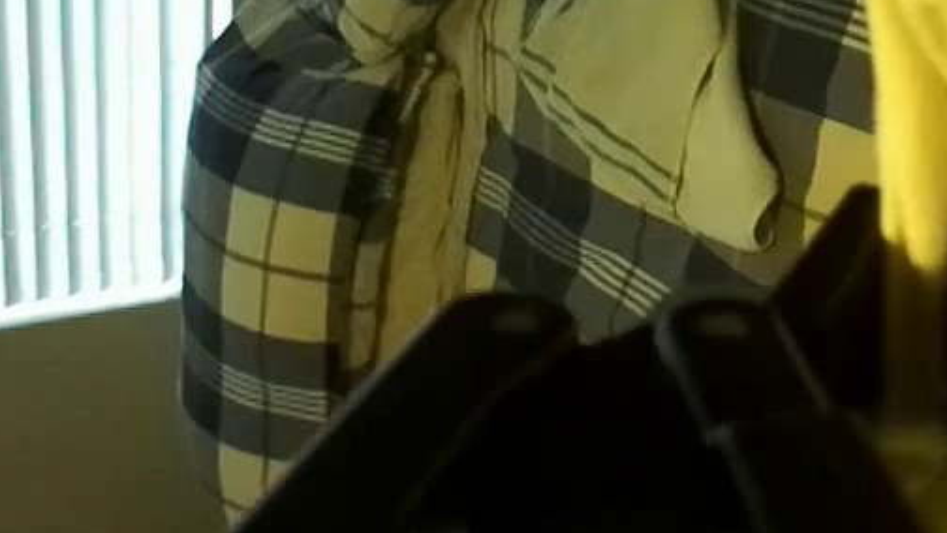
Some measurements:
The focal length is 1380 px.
Is the plaid pillow located at 299,109 more or less of a hazard to an arm working on the right side of the view than to one on the left?
Less.
To tow the fabric located at 634,34 further from the centre of the photo, which side of it should the rope be tied to, right or left?
Right.
Sliding the fabric located at 634,34 straight sideways out of the frame, which way is the longer trip, right or left?
Left.
